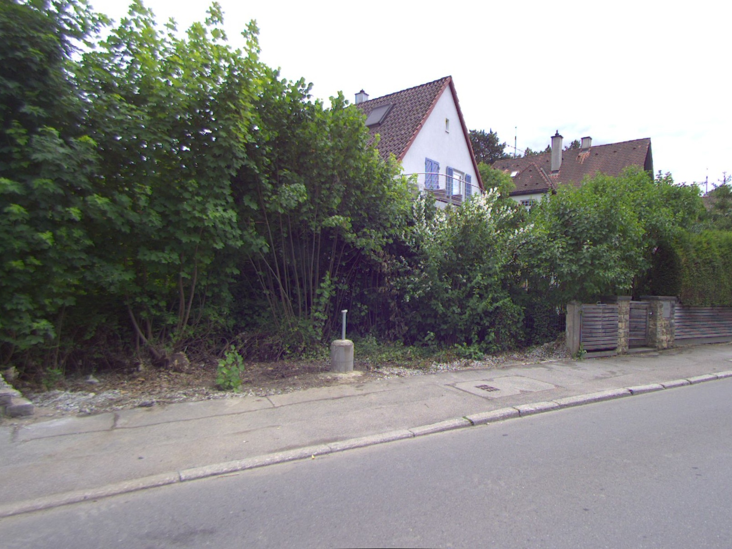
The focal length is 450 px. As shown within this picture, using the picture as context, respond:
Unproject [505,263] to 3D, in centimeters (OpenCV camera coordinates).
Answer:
(320, -23, 1014)

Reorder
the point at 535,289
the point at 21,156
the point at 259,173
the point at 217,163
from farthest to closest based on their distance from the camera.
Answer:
1. the point at 535,289
2. the point at 259,173
3. the point at 217,163
4. the point at 21,156

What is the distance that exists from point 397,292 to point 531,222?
343cm

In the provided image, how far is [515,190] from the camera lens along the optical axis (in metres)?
28.3

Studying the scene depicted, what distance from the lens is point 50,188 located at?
5.65m

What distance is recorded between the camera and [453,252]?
9.65 metres

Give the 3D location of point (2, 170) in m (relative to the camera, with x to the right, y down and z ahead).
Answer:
(-4.34, -1.20, 5.66)

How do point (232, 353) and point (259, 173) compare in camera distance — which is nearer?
point (259, 173)

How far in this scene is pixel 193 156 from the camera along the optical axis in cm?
721

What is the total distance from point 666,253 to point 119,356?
12.3 meters

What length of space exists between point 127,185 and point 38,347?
2.54 meters

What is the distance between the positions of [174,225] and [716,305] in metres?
14.0

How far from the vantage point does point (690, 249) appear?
36.7 feet

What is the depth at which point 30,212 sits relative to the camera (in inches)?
226

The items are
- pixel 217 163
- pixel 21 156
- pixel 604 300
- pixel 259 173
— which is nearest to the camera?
pixel 21 156

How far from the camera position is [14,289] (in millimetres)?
5721

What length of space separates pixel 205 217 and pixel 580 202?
7.51 meters

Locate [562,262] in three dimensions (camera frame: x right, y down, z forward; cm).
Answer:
(395, -23, 882)

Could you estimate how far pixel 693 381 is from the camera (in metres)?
7.21

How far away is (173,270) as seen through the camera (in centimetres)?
757

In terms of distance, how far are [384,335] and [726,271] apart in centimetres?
1009

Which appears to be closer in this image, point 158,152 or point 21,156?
point 21,156

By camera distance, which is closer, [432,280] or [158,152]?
[158,152]
